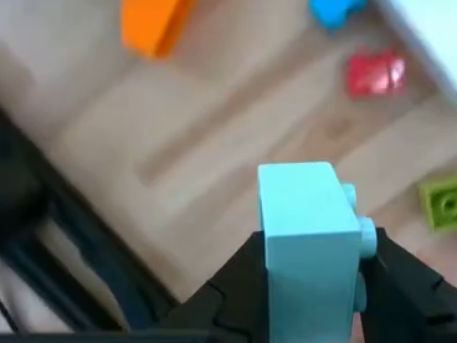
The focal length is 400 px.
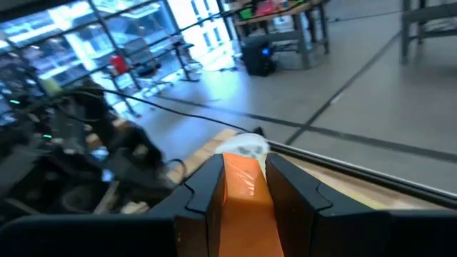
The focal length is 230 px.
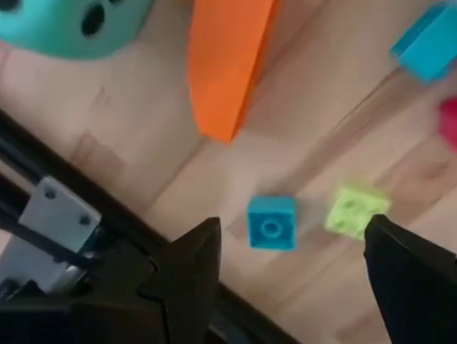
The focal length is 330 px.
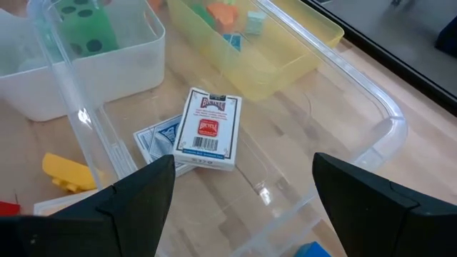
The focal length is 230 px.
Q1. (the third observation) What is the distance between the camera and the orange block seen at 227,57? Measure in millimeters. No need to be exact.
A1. 174

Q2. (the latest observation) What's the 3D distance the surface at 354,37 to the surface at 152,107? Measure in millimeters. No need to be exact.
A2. 408

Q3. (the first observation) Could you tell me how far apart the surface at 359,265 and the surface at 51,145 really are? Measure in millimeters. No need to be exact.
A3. 281

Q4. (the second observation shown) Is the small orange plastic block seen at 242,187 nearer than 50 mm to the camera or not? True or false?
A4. false

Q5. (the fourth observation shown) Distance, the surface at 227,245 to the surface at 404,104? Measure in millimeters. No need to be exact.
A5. 364

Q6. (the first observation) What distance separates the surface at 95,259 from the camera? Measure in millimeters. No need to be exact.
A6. 307

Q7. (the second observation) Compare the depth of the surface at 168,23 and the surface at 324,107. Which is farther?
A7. surface at 168,23

